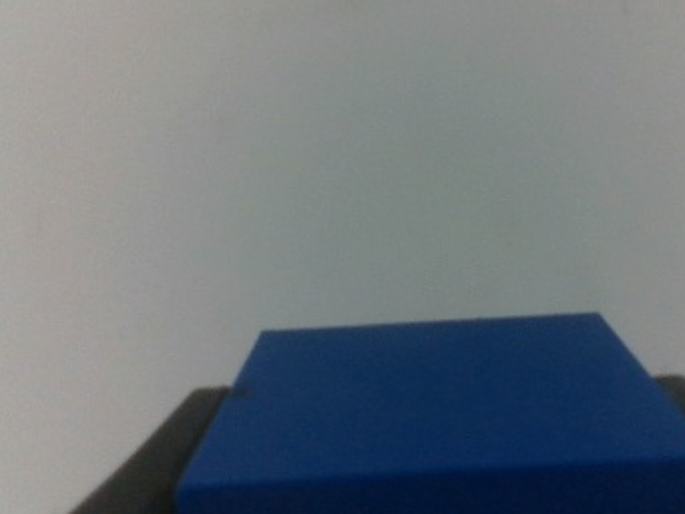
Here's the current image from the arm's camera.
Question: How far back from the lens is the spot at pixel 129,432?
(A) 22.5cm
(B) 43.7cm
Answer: A

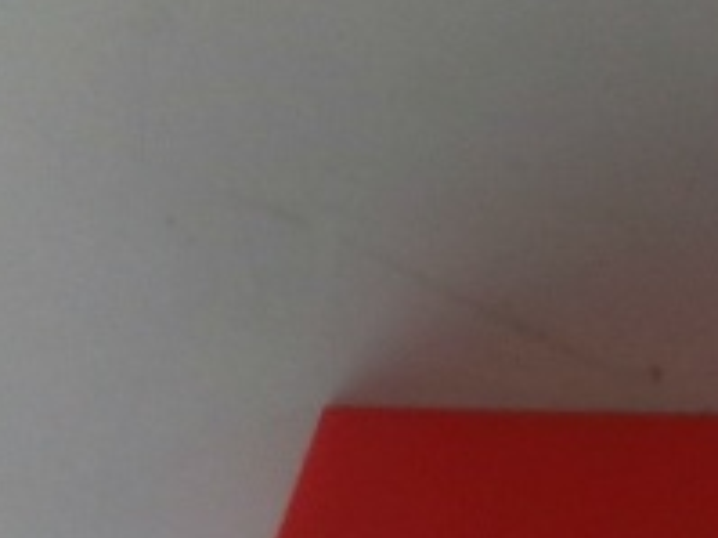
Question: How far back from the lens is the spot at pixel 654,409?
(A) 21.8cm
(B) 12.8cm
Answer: B

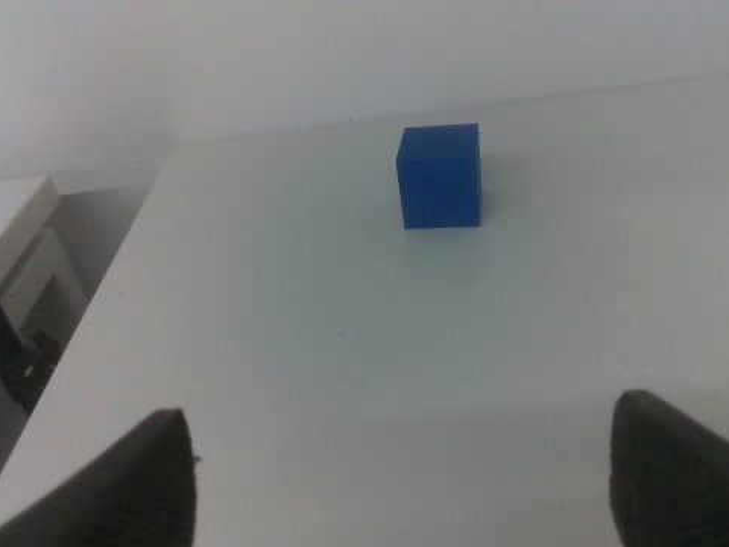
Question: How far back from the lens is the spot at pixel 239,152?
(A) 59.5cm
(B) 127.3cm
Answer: A

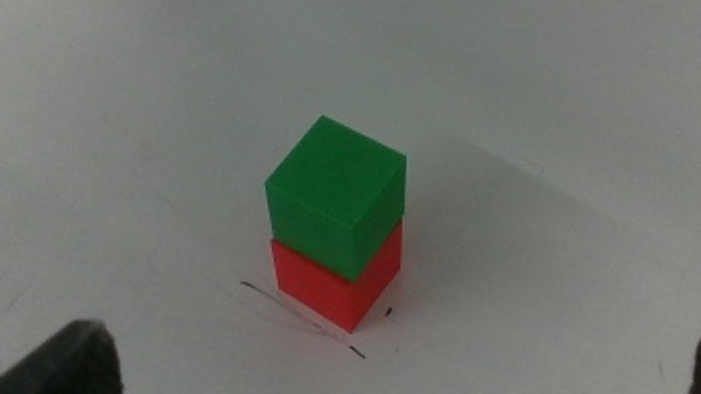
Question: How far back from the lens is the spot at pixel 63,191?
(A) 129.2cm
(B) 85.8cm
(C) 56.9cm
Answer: C

